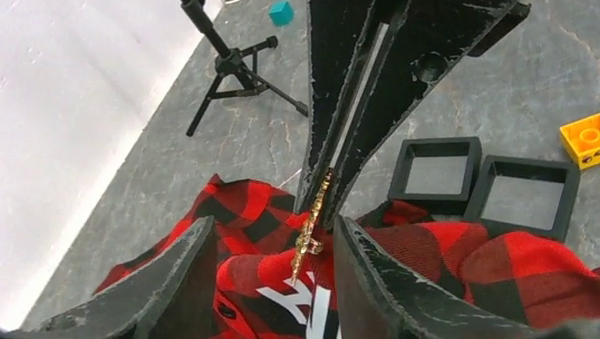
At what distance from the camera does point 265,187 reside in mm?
509

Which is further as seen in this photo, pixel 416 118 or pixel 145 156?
pixel 145 156

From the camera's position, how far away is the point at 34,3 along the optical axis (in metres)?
0.614

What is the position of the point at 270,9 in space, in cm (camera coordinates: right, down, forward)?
(-4.6, -24.2, 72.7)

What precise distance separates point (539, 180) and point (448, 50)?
324mm

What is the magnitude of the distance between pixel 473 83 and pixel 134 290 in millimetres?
464

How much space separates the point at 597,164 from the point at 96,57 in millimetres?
632

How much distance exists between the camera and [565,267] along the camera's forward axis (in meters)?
0.225

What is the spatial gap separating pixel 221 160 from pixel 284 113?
0.098 m

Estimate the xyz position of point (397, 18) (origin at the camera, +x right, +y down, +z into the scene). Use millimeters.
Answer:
(23, -35, 113)

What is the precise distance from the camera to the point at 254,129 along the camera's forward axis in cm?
60.3

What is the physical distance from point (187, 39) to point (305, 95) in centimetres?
32.8

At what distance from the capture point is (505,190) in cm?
40.3

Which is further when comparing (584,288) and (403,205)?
(403,205)

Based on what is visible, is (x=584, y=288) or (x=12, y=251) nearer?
(x=584, y=288)

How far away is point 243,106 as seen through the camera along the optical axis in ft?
2.117

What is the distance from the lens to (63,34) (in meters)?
0.647

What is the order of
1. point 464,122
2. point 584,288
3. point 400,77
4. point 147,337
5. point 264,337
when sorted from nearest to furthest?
point 147,337 < point 400,77 < point 584,288 < point 264,337 < point 464,122

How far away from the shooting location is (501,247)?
9.25 inches

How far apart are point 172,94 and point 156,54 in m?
0.079

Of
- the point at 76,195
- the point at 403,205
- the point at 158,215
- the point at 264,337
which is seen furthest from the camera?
the point at 76,195

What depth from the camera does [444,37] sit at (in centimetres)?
11.1

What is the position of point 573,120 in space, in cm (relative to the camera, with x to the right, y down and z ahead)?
(23.1, -4.1, 41.4)
